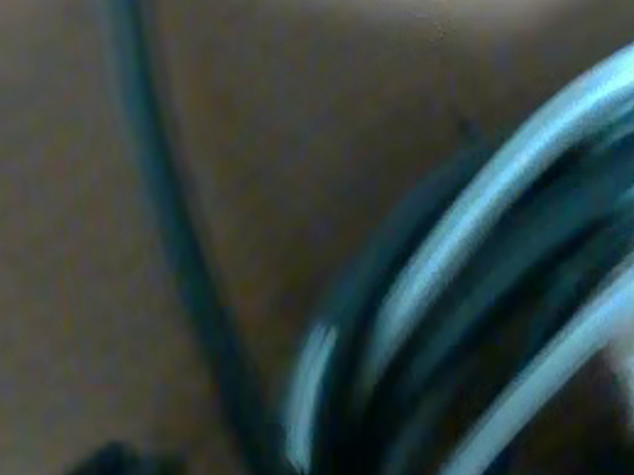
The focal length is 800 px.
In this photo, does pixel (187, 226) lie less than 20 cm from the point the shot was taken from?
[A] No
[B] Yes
B
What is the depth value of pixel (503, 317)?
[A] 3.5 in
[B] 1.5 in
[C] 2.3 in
A
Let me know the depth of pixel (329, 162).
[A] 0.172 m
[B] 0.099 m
B
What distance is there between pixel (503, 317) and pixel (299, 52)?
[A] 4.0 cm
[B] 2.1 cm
A
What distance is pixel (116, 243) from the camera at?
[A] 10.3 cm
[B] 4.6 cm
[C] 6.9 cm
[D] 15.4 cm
A
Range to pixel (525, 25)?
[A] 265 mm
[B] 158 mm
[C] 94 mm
C
